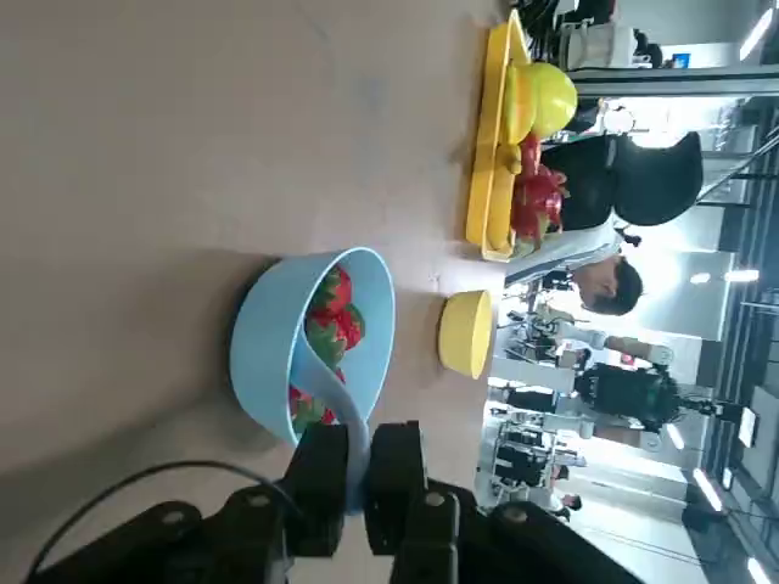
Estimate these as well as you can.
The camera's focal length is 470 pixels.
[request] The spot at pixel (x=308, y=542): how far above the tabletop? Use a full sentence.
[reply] Measured up from the tabletop, the spot at pixel (x=308, y=542) is at 4.4 inches.
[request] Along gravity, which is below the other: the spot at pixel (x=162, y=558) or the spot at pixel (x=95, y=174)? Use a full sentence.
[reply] The one that's lower is the spot at pixel (x=95, y=174).
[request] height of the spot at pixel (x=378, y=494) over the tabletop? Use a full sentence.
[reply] Relative to the tabletop, the height of the spot at pixel (x=378, y=494) is 5.0 inches.
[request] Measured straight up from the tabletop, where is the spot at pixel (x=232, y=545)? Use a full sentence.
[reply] The spot at pixel (x=232, y=545) is 4.4 inches above the tabletop.
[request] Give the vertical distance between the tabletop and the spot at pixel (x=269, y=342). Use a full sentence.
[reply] Measured up from the tabletop, the spot at pixel (x=269, y=342) is at 1.3 inches.
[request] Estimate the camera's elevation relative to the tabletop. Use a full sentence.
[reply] The camera is 6.5 inches above the tabletop.
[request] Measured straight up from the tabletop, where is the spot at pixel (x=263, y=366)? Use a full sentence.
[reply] Relative to the tabletop, the height of the spot at pixel (x=263, y=366) is 1.2 inches.
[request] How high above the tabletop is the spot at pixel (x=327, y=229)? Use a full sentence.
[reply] The spot at pixel (x=327, y=229) is 0.0 inches above the tabletop.
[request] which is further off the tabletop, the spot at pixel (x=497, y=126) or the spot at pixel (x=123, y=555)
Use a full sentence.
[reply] The one that's higher is the spot at pixel (x=123, y=555).
